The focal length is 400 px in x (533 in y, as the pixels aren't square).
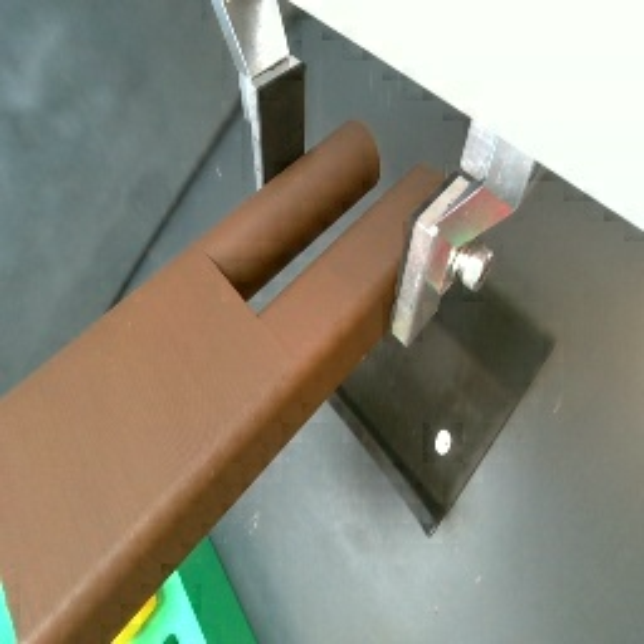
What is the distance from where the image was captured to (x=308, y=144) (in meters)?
0.360

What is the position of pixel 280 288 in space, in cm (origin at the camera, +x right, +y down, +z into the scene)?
(-2.9, -2.4, 34.0)

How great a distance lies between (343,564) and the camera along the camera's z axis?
0.910ft

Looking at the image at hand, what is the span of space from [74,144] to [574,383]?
434 mm

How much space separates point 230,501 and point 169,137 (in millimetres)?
347

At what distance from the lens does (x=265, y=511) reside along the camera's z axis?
0.307 meters

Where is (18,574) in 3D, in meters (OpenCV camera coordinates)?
(-0.064, 0.041, 0.085)

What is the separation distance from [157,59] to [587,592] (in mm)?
451

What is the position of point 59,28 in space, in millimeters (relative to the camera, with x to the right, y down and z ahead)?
(-224, -195, 342)

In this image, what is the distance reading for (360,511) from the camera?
28.0 centimetres

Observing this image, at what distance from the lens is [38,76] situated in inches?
13.62

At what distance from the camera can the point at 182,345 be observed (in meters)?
0.115

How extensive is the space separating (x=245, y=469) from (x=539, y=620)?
0.219 meters

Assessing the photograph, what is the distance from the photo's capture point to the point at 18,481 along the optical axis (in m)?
0.095

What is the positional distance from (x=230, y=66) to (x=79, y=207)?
7.02 inches

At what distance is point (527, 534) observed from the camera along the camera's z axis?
240mm

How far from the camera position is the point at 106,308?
0.404 m

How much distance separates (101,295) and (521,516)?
39.6 centimetres

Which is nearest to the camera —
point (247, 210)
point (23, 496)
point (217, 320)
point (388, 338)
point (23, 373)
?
point (23, 496)

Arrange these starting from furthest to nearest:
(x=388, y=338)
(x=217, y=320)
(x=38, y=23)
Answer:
(x=38, y=23)
(x=388, y=338)
(x=217, y=320)

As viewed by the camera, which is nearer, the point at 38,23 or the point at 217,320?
the point at 217,320

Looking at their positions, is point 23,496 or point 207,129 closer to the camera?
point 23,496

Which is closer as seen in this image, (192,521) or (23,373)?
(192,521)
